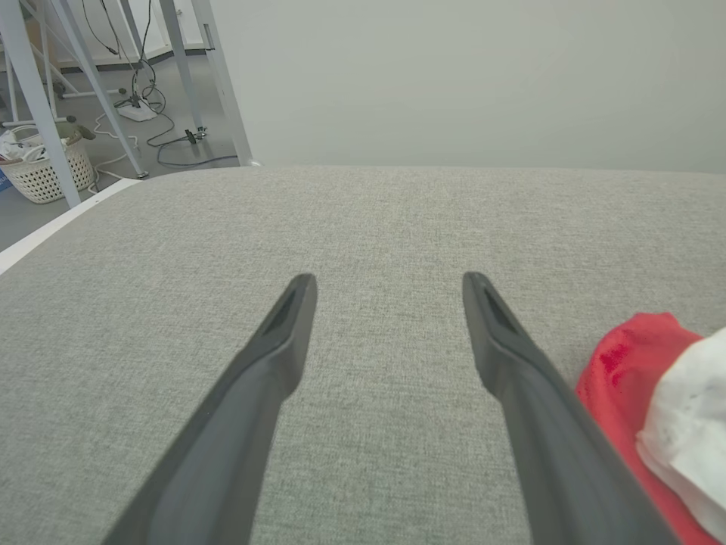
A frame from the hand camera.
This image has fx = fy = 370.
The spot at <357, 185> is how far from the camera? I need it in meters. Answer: I'd say 0.32 meters.
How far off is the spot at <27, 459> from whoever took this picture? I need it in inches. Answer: About 6 inches from the camera.
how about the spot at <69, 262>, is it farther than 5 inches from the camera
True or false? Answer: true
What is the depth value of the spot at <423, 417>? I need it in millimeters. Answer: The depth is 153 millimeters.
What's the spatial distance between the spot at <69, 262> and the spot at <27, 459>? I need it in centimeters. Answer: Straight line: 16 centimeters.
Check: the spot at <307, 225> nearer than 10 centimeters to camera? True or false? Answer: false
